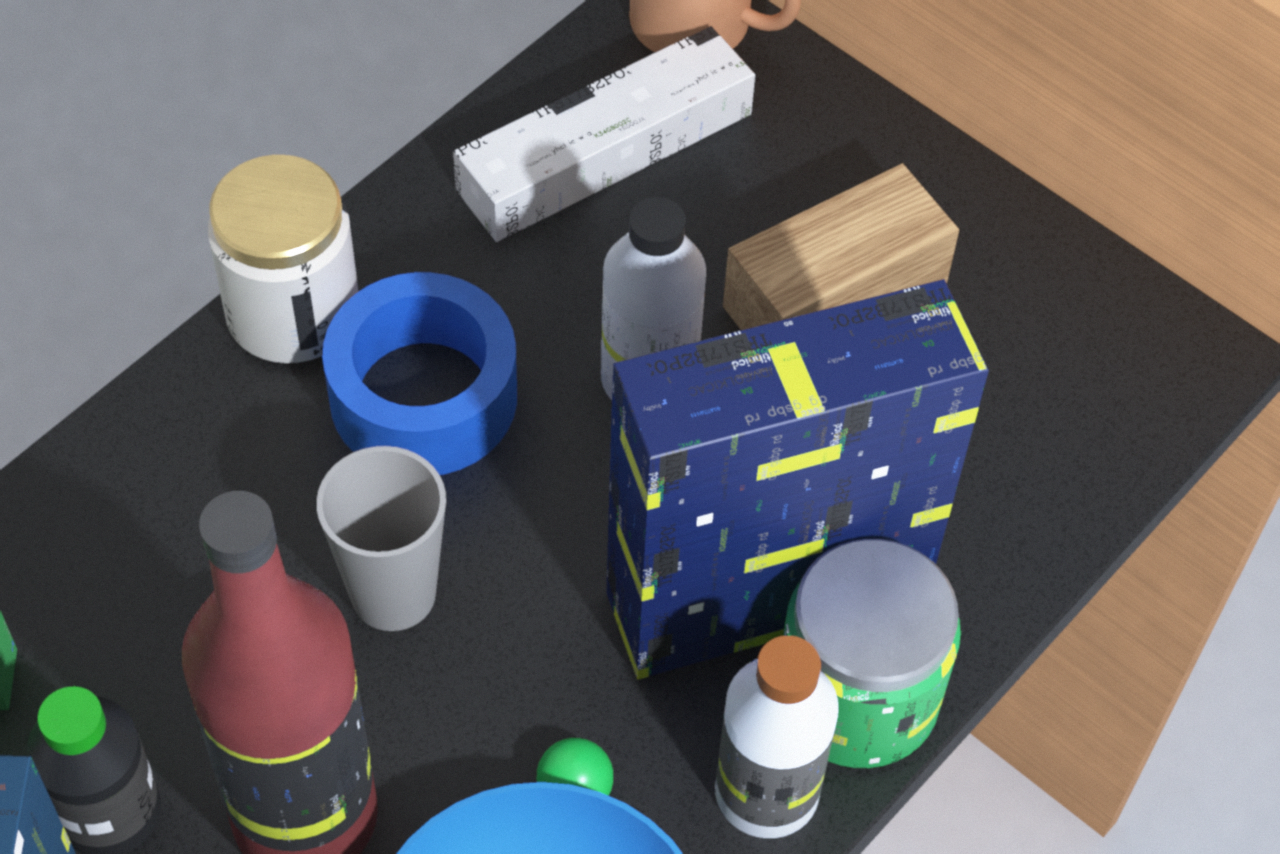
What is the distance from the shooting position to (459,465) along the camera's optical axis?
4.377ft

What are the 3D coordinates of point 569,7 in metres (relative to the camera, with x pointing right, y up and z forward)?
(-0.079, 0.469, 2.624)

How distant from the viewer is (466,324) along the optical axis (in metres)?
1.35

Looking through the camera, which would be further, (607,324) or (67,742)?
(607,324)

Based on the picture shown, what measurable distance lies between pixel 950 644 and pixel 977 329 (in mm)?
285

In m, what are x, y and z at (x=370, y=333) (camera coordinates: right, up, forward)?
(-0.155, 0.054, 1.350)

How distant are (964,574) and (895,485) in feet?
0.50

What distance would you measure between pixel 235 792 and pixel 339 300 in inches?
13.04

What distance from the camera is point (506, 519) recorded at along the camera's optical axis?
1.32 meters

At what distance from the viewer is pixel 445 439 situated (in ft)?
4.29

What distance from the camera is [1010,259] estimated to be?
1.43 m

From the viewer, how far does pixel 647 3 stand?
1.48m

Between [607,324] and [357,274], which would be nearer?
[607,324]

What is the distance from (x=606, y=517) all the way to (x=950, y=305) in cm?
28.0

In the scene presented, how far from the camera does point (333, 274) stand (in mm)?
1320

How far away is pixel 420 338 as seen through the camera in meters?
1.38
